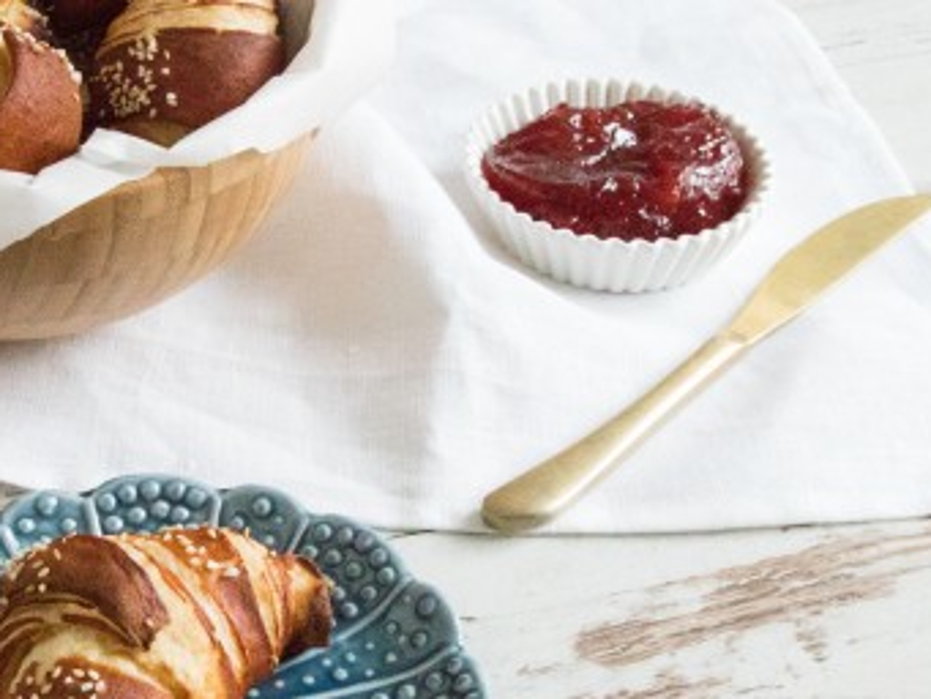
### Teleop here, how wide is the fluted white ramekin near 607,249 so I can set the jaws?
0.087 meters

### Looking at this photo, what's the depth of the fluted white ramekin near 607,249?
0.940 meters

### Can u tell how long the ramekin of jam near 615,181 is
0.092 meters

